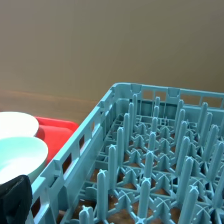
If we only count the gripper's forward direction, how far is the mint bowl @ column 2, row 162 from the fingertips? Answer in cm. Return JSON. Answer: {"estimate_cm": 21.1}
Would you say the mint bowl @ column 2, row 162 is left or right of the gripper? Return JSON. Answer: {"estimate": "left"}
